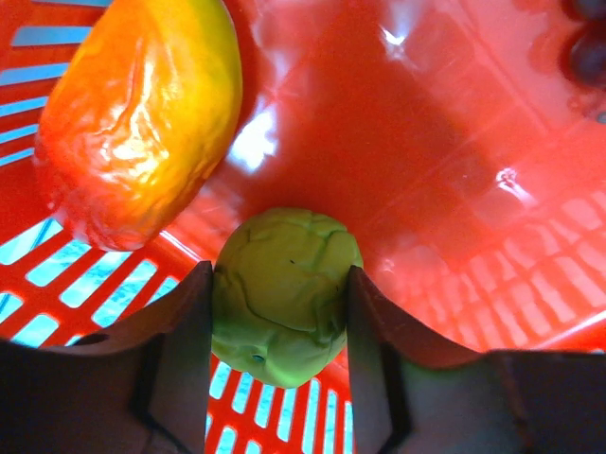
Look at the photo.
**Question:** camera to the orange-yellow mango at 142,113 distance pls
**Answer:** 11.0 centimetres

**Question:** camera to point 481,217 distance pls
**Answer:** 16.7 centimetres

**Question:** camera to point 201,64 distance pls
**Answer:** 10.8 centimetres

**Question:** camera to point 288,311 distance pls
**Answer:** 12.3 centimetres

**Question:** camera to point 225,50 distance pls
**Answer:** 11.3 centimetres

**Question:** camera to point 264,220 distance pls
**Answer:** 14.3 centimetres

